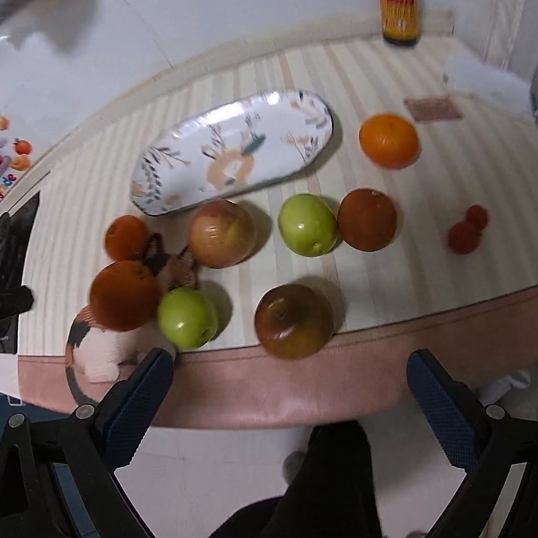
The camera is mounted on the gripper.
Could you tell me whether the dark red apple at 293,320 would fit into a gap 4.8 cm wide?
No.
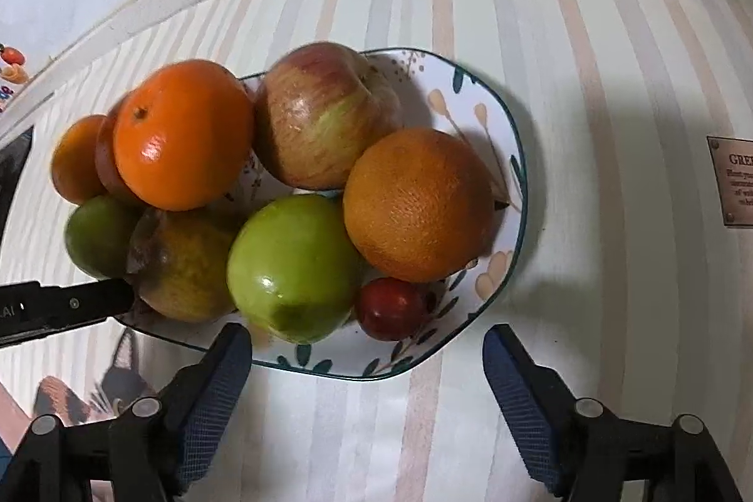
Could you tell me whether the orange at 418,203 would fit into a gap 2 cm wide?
No.
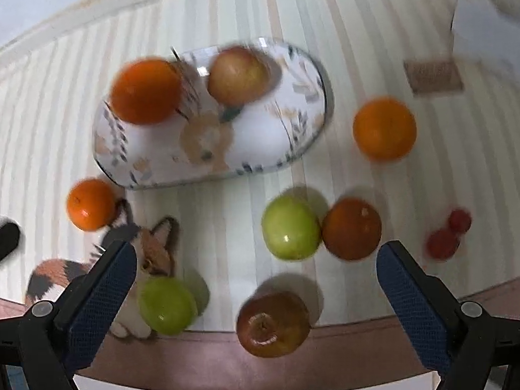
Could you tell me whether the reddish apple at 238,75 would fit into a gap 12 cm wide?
Yes.
